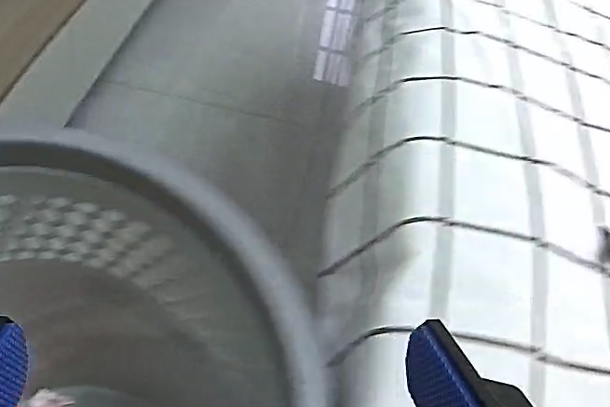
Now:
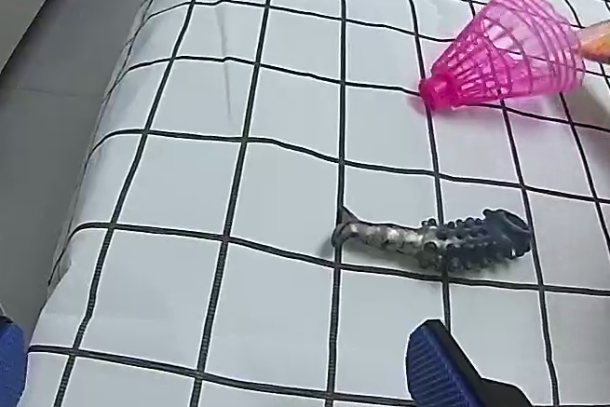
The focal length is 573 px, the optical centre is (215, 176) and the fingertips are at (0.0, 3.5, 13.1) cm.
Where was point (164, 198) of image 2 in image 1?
[480, 202]
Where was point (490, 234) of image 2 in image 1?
out of view
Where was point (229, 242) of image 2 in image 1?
[537, 245]
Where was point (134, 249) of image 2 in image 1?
[470, 243]
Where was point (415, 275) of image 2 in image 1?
out of view
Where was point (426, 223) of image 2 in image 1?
out of view
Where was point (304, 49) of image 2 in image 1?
[545, 87]
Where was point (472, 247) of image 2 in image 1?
out of view
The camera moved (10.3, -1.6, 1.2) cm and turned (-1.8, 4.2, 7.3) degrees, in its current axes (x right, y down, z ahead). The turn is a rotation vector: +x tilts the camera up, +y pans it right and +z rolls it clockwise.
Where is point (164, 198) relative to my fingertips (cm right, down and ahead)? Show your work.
Same point in image 1: (480, 202)
Lens distortion: too large to triangulate
Estimated depth ~ 19.6 cm
Right of the camera = (x - centre x) * depth / focal length = (164 - 215) * 19.6 / 573 = -1.7 cm
Down from the camera = (y - centre y) * depth / focal length = (198 - 176) * 19.6 / 573 = 0.8 cm
From the fingertips = (right, down, depth) - fingertips = (-1.7, 0.8, 19.6) - (0.0, 3.5, 13.1) = (-1.7, -2.7, 6.5) cm
Between the fingers? no
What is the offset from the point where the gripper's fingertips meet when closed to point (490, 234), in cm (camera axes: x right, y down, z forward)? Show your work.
Same point in image 1: out of view, so can't triangulate
Estimated depth ~ 17.6 cm
Right of the camera ~ 9.2 cm
Down from the camera ~ 1.9 cm
From the fingertips = (right, down, depth) - fingertips = (9.2, 1.9, 17.6) - (0.0, 3.5, 13.1) = (9.2, -1.6, 4.5) cm
Between the fingers? no
